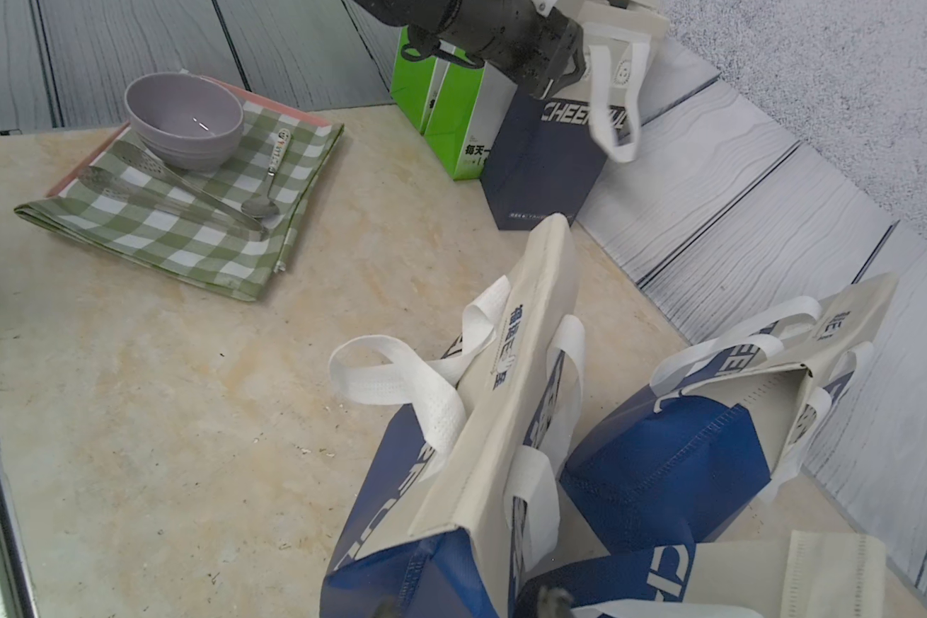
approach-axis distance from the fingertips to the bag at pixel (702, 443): 21.7cm
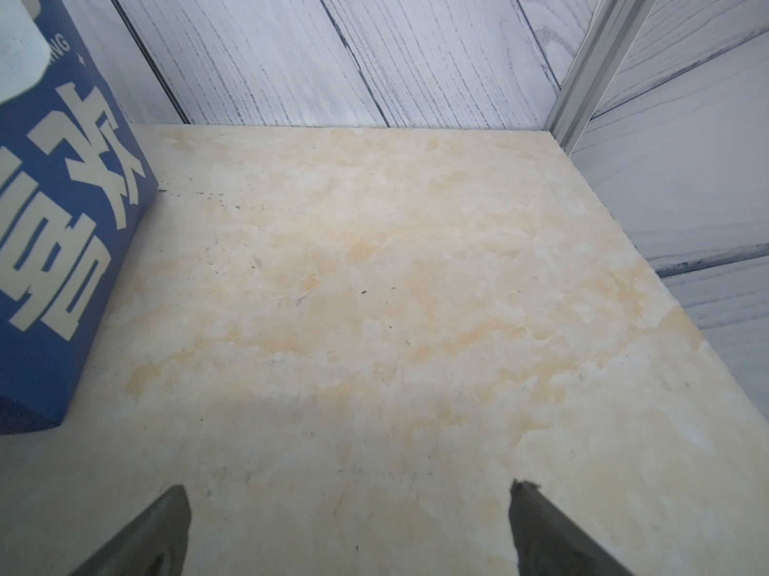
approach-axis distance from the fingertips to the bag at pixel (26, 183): 9.0cm
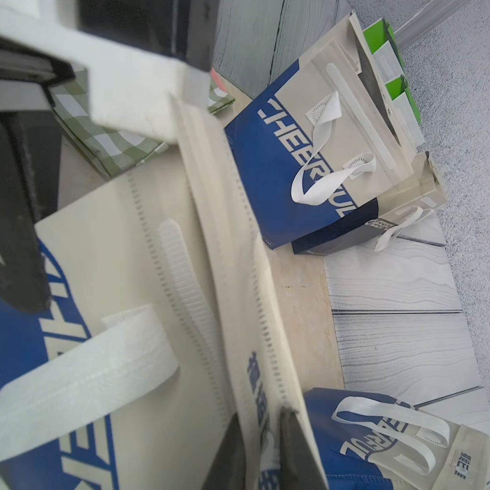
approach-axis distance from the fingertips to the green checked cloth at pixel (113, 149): 27.8cm
